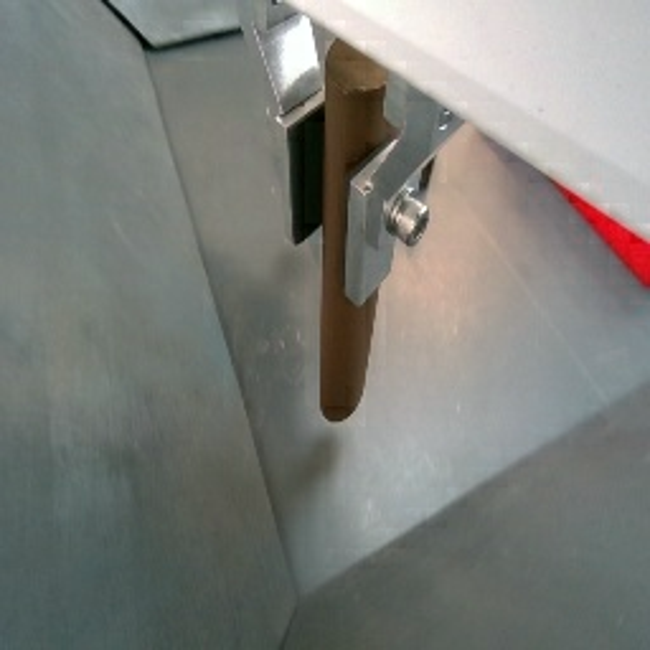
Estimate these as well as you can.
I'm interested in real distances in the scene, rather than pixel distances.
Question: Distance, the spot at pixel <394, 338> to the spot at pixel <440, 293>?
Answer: Close to 2.2 inches.

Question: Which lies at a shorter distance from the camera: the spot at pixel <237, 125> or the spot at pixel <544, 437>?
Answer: The spot at pixel <544, 437>, it seems.

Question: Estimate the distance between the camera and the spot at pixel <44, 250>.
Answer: Around 8.6 inches.

